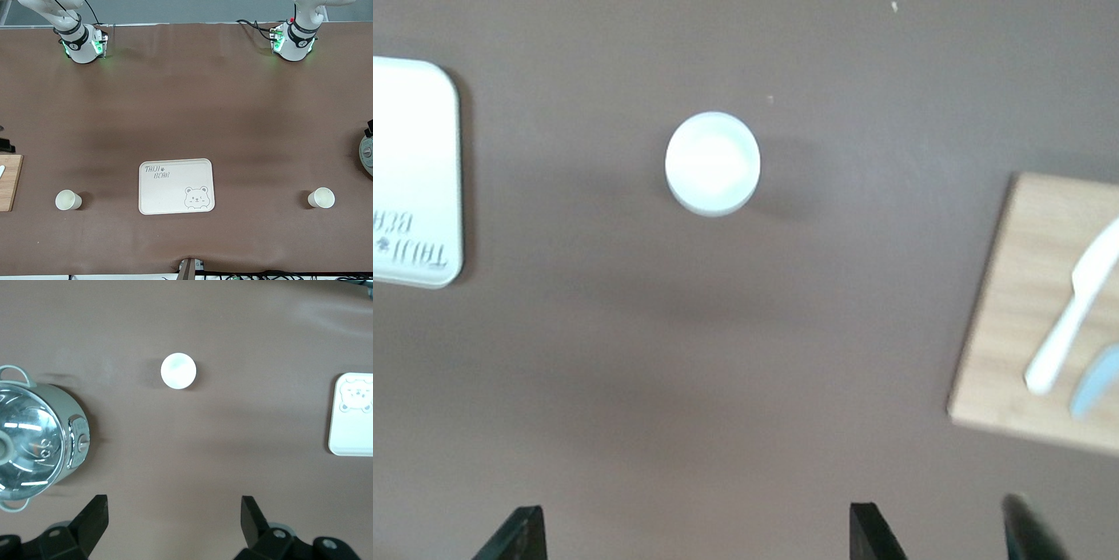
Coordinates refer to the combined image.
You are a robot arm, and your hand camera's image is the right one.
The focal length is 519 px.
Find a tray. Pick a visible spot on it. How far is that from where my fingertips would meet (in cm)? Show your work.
Where the fingertips would meet: pixel (697, 511), depth: about 16.4 cm
Tray: pixel (373, 167), depth: about 53.2 cm
Forward = object depth - fingertip depth = 53.2 - 16.4 = 36.8 cm
Right of the fingertips: about -36.1 cm
Down from the fingertips: about -22.1 cm
Total distance = sqrt(forward^2 + right^2 + down^2) = sqrt(36.8^2 + (-36.1)^2 + (-22.1)^2) = 56.1 cm
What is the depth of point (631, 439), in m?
0.573
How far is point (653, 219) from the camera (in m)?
0.510
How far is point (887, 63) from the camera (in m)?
0.449
